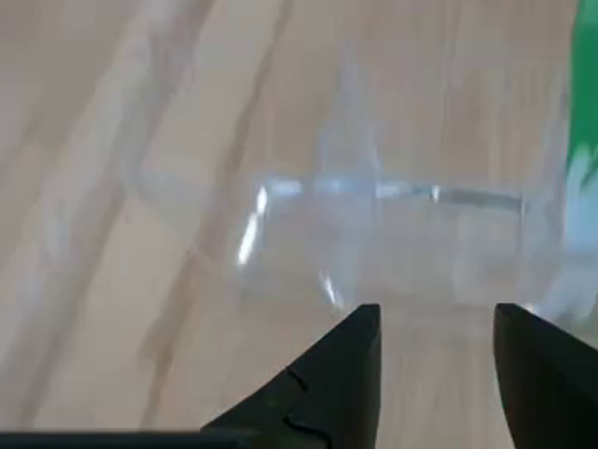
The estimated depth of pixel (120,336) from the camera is 228 mm.
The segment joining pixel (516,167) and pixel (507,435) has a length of 110 mm.
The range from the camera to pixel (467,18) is 265 mm.
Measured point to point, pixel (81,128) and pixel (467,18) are 206 mm apart.
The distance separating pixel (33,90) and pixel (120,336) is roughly 159 mm.
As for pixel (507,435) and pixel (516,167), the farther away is pixel (516,167).
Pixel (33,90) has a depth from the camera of 310 mm.
